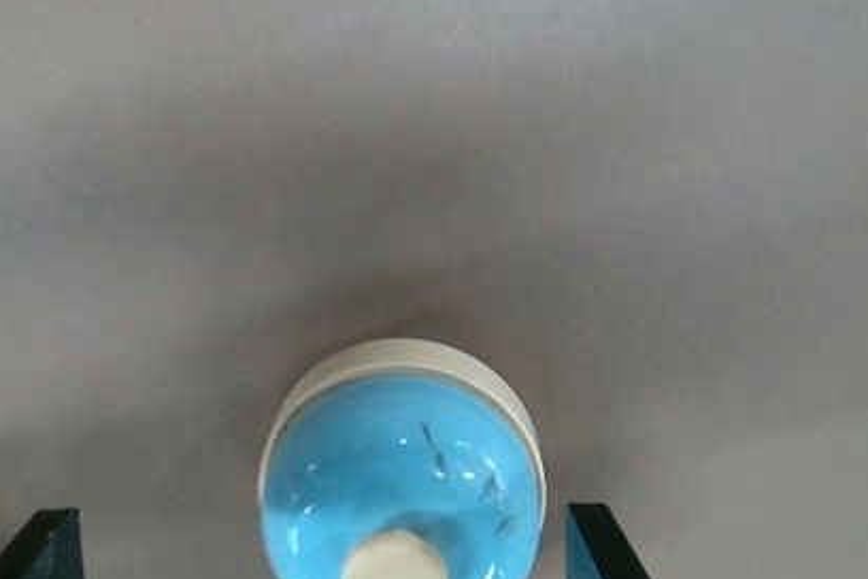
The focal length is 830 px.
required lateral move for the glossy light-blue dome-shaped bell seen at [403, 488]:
Right.
